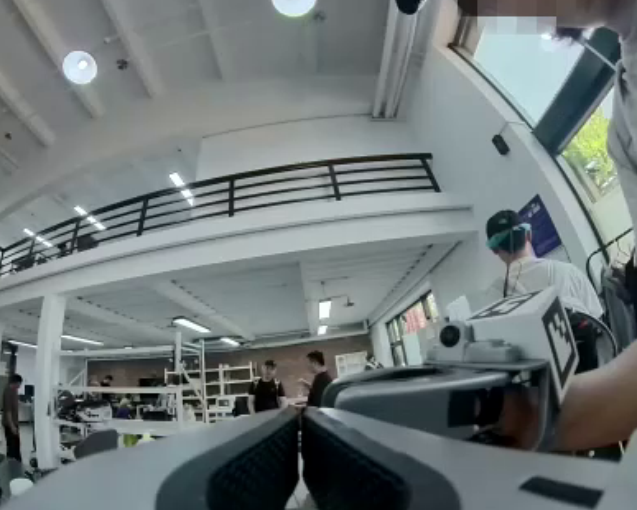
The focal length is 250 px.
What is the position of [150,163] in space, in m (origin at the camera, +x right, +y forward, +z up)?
(-3.782, 4.945, 2.208)

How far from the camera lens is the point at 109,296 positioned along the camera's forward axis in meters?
3.46

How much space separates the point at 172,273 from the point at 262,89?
3.48 m

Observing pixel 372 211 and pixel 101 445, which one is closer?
pixel 101 445

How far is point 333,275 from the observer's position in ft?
12.66

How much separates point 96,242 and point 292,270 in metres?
2.87

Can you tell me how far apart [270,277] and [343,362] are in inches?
142.76

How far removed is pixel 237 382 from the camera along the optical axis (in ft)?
19.02

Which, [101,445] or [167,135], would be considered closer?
[101,445]

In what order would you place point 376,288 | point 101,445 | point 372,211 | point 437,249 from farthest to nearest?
point 376,288 > point 437,249 > point 372,211 > point 101,445

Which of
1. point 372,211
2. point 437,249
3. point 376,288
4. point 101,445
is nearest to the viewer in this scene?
point 101,445

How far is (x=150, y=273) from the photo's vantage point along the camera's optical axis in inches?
93.27

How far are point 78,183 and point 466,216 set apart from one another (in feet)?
26.35

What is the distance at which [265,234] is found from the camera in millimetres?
2541

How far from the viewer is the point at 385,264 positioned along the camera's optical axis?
380.3cm

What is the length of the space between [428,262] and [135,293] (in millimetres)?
4740

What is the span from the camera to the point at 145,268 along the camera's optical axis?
2.39m

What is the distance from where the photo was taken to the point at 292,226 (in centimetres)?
256.5

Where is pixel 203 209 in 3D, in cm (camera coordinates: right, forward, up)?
(-148.8, 306.3, 61.9)

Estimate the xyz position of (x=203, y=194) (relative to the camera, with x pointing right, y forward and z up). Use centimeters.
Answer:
(-149.8, 308.3, 82.1)

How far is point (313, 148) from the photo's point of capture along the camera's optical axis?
359.2 centimetres

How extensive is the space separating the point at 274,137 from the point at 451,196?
8.780ft
